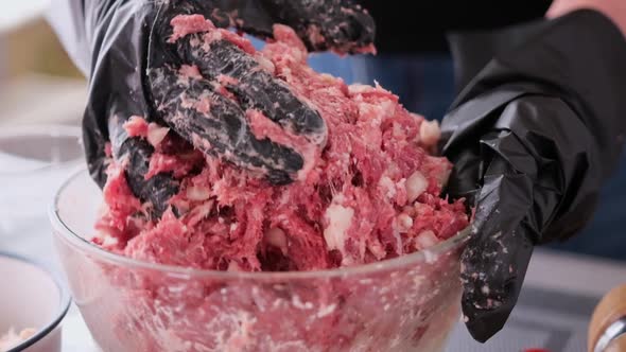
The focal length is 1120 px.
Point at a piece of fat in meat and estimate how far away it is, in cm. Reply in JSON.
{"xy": [337, 226], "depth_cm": 59.6}
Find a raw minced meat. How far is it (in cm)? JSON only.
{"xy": [308, 210], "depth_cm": 60.5}
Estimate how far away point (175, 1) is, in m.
0.631
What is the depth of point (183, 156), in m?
0.629
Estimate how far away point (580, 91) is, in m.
0.753
